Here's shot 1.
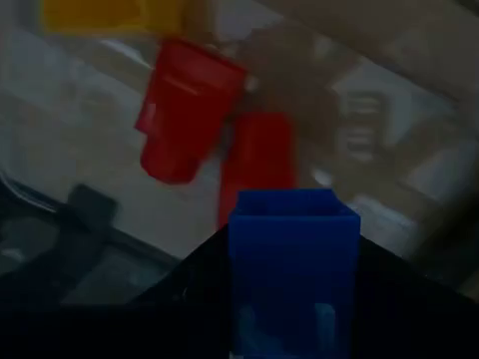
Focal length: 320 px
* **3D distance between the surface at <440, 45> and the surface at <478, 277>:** 12.7 cm.
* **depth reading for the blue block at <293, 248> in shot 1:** 7.6 cm.
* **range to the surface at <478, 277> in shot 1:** 17.3 cm.
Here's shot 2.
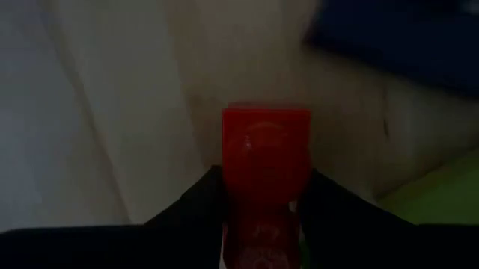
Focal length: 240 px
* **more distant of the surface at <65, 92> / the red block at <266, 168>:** The surface at <65, 92>.
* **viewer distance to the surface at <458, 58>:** 8.3 cm.
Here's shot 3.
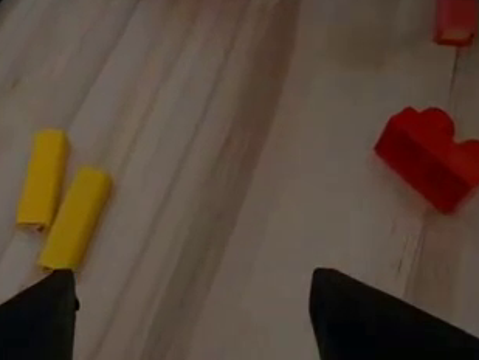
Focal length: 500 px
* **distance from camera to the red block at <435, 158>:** 32.1 cm.
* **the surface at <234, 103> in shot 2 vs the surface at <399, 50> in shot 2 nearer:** The surface at <399, 50> in shot 2.
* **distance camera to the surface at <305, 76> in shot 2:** 10.2 cm.
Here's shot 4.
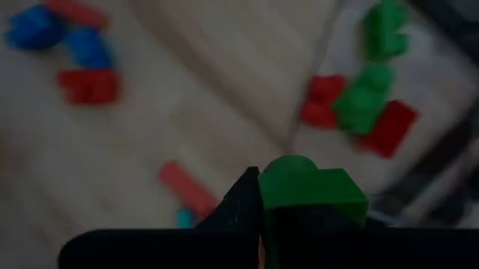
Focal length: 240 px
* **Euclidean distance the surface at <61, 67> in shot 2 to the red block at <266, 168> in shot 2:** 10.8 cm.
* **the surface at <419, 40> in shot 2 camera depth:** 8.3 cm.
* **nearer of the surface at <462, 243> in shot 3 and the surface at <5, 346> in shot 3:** The surface at <5, 346> in shot 3.
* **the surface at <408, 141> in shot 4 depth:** 31.3 cm.
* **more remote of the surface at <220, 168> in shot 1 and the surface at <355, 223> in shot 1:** The surface at <220, 168> in shot 1.
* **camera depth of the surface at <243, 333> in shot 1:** 7.9 cm.
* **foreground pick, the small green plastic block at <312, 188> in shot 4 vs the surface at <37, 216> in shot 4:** The small green plastic block at <312, 188> in shot 4.
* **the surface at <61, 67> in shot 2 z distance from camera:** 11.2 cm.
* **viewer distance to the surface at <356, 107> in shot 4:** 25.4 cm.
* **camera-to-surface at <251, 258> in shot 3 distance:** 31.9 cm.
